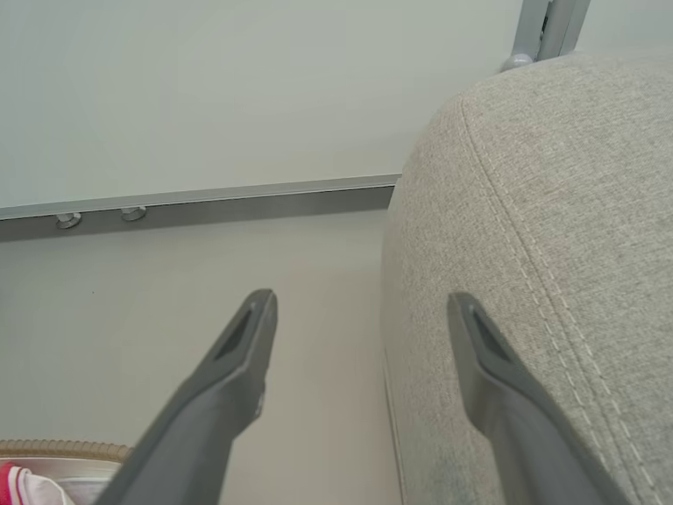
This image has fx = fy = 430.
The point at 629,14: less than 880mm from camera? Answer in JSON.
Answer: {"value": true}
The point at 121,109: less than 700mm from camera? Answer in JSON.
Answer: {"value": true}
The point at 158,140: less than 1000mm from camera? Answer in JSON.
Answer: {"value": true}
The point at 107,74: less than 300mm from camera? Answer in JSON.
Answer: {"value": false}
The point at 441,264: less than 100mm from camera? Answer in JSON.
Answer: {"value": false}
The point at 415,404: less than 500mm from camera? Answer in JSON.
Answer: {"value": true}
